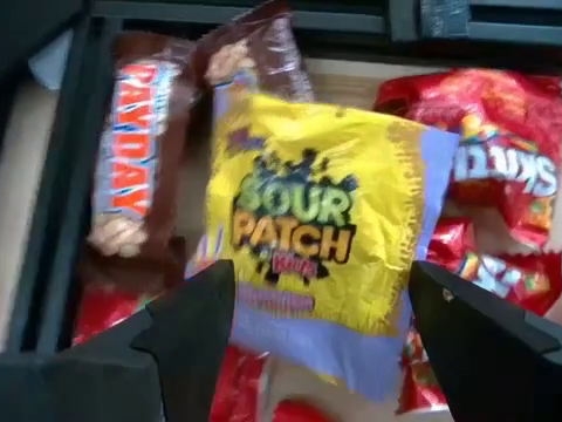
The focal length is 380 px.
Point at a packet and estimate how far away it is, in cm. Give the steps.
Location: (328, 185)
Edge pixels: (280, 356), (343, 108)
Size in pixels = sqrt((343 - 280)^2 + (356 - 108)^2) = 256 px
Physical size: about 7.5 cm
Distance = focal length * physical size / size in pixels = 380 * 7.5 / 256 = 11.1 cm
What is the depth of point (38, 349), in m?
0.128
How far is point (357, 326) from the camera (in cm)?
10.6
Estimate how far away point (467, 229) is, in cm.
11.6
